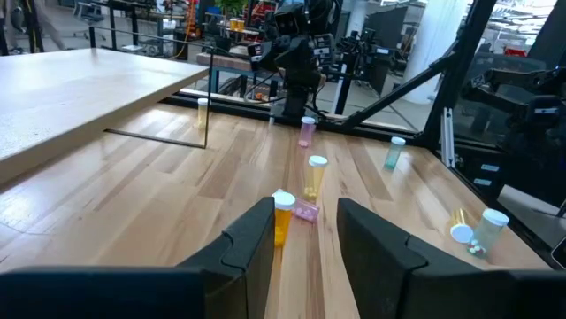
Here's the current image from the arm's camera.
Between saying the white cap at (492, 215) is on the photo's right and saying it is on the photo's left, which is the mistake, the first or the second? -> the second
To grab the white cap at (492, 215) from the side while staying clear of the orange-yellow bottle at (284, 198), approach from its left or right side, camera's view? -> right
